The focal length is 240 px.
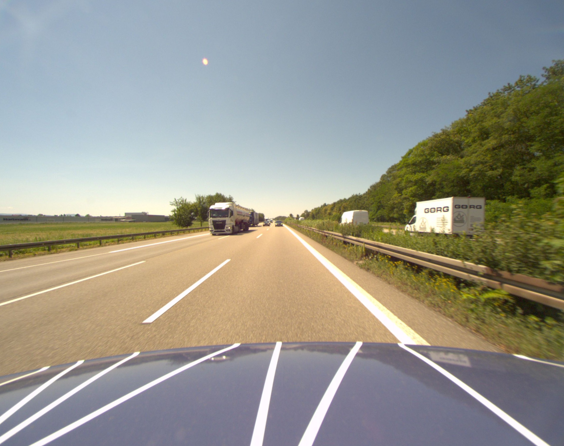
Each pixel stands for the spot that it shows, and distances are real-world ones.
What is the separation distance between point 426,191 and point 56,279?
55.6 meters

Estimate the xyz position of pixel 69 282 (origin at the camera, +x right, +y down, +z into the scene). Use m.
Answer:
(-6.33, 1.76, 6.97)

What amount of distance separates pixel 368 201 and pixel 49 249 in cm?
7678

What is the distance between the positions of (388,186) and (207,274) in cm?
7034

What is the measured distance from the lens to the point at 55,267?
963cm

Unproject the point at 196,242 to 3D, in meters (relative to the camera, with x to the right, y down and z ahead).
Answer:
(-7.19, 1.60, 19.69)

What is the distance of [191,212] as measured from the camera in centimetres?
4770

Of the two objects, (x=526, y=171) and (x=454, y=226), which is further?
(x=526, y=171)

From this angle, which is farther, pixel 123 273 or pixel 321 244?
pixel 321 244

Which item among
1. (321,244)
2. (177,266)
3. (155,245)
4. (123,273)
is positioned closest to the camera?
(123,273)

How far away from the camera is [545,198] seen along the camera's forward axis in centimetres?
2525

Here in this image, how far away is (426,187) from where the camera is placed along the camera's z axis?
5029cm

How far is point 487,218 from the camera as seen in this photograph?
44.7 ft

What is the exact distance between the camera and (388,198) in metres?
62.0

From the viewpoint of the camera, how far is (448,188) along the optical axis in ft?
142

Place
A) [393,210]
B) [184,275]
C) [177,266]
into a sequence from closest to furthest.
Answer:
[184,275], [177,266], [393,210]

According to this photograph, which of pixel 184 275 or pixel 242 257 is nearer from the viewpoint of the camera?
pixel 184 275

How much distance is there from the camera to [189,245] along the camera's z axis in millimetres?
16802

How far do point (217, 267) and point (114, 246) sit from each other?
531 inches

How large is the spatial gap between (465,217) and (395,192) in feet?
160

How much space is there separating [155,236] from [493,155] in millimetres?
47081

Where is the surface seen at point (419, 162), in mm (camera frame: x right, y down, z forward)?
(27973, -12372, 48699)

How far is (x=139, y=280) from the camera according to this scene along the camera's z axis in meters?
6.93
